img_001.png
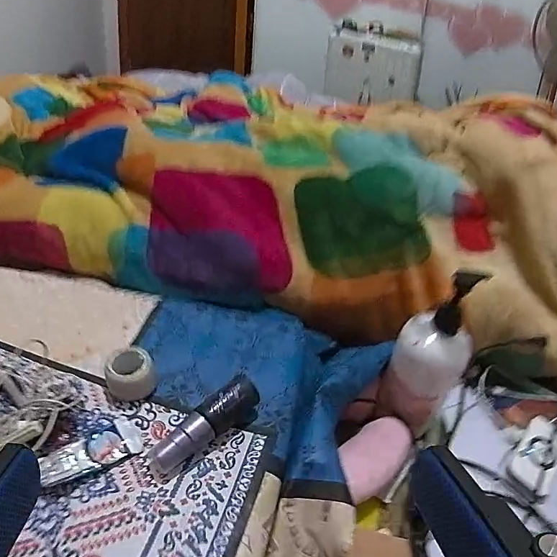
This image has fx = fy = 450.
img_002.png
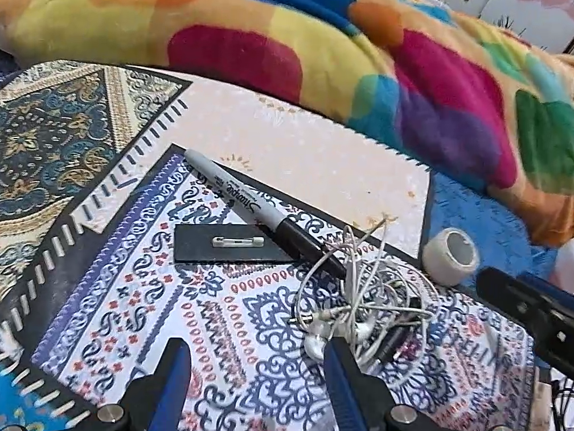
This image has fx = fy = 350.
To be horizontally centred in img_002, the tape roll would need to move left.
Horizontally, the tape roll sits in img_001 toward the left.
